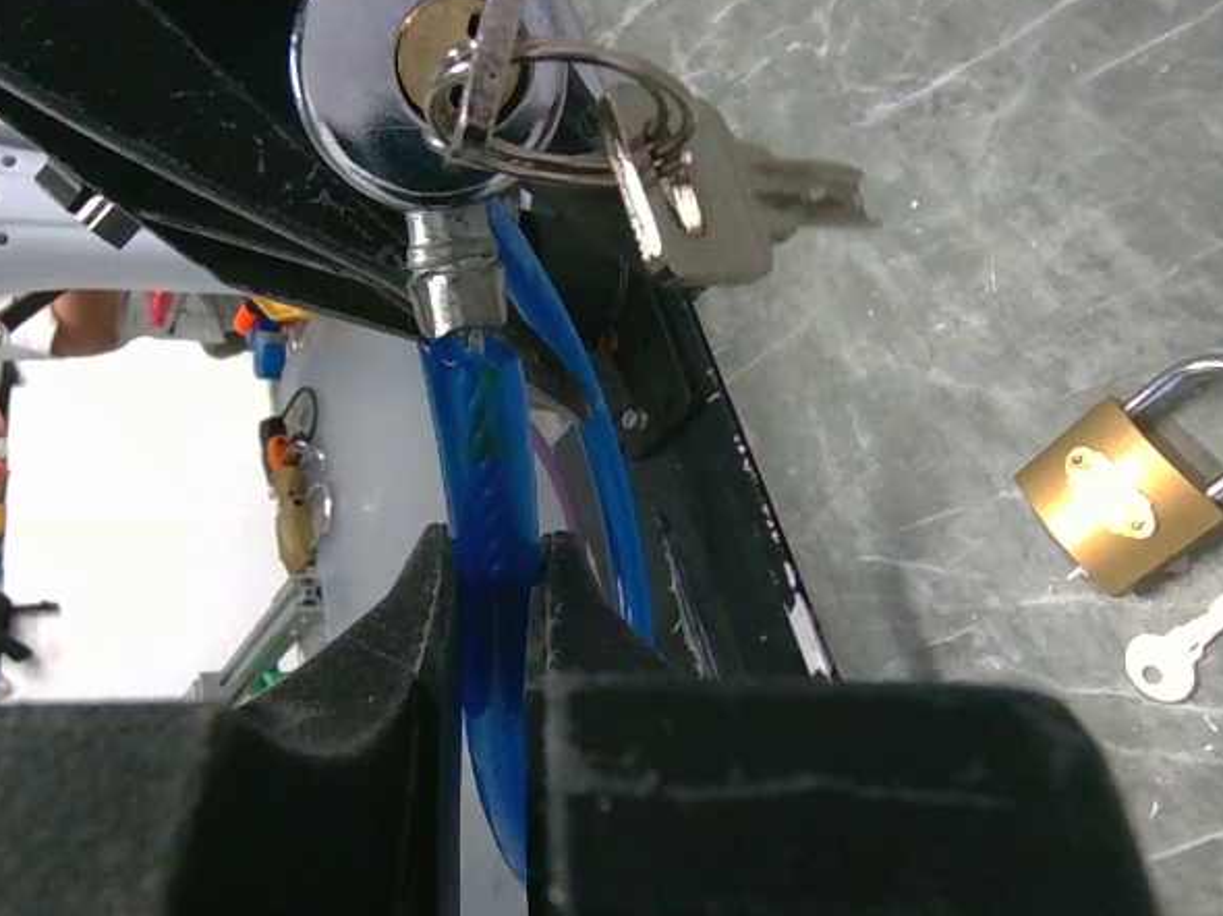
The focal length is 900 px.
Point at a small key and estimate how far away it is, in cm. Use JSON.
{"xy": [1159, 653], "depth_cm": 26.7}
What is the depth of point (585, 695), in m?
0.034
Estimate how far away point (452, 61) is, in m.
0.115
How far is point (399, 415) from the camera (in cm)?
71.6
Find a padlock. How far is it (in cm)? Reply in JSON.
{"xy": [1130, 514], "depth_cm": 26.3}
